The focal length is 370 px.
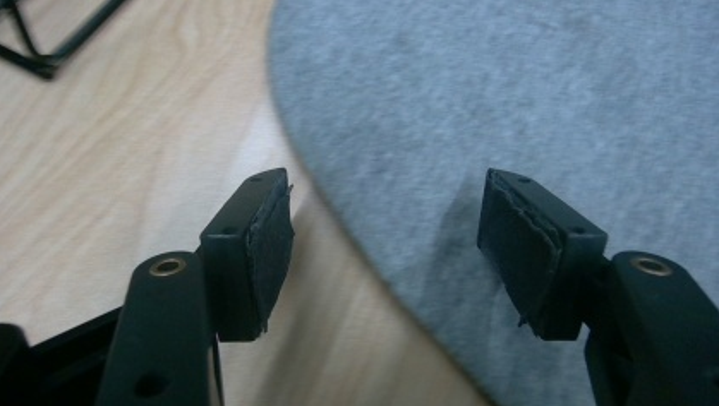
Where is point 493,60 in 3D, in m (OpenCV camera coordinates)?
(0.044, -0.047, 0.122)

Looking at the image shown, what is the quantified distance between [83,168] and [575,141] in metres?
0.15

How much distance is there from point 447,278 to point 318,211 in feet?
0.14

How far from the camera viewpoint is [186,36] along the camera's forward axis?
13.1 cm

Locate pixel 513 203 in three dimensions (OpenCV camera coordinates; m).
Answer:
(0.034, 0.000, 0.081)

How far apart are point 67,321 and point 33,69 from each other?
0.272 feet

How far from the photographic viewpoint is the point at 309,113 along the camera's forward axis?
0.11 metres

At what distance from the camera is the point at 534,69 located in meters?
0.12

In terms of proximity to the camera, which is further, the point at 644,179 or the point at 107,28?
the point at 107,28

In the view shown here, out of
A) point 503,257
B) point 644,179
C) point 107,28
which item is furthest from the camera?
point 107,28

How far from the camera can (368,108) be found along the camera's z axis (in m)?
0.11

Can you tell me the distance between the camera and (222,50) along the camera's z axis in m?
0.13

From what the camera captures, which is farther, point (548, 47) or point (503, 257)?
point (548, 47)

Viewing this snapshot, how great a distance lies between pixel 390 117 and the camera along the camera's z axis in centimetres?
10.9

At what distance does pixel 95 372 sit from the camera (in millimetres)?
58

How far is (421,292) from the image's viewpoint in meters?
0.10

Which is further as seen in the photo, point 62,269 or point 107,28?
point 107,28

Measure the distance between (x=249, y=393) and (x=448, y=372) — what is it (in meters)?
0.05

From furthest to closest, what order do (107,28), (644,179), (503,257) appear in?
(107,28) → (644,179) → (503,257)

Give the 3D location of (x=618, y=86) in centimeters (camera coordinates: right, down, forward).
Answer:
(8.3, -3.7, 11.8)

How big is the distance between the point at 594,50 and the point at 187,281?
14.0 cm

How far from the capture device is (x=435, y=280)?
95 mm
